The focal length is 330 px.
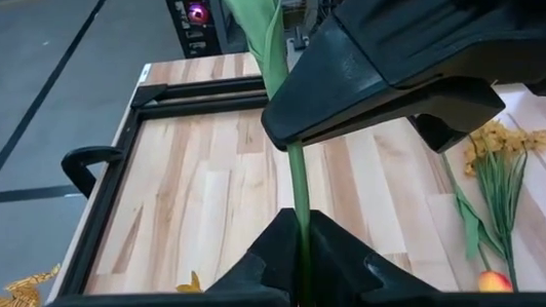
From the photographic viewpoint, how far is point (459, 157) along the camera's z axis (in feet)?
1.594

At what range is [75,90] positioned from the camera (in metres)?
2.262

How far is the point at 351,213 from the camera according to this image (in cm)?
44.4

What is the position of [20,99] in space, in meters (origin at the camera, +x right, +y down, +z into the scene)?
(-1.743, -0.373, 2.274)

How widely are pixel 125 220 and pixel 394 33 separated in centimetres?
47.2

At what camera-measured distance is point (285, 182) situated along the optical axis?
492mm

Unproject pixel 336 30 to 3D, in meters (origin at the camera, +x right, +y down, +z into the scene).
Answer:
(0.019, -0.037, 0.100)

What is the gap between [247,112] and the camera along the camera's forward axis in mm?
607

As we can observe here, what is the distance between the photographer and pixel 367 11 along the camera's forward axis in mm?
98

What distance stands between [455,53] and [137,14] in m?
3.318

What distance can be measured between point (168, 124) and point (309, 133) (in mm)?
545

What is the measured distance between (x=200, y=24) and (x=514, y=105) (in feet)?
5.855

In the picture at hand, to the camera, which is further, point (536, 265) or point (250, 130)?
point (250, 130)

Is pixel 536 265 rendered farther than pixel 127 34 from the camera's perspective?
No

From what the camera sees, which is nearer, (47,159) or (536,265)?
(536,265)

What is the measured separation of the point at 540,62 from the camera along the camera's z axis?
8.8 centimetres

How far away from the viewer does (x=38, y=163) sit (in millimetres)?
1823

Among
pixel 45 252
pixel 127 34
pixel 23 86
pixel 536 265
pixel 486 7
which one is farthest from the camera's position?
pixel 127 34

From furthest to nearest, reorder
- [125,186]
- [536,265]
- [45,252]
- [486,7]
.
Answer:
1. [45,252]
2. [125,186]
3. [536,265]
4. [486,7]

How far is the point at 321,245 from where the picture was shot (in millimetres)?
79

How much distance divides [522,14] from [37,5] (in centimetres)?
424.6

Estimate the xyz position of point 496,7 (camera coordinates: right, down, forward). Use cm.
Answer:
(5.9, -3.8, 8.8)

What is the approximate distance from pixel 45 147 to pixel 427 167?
2097 millimetres
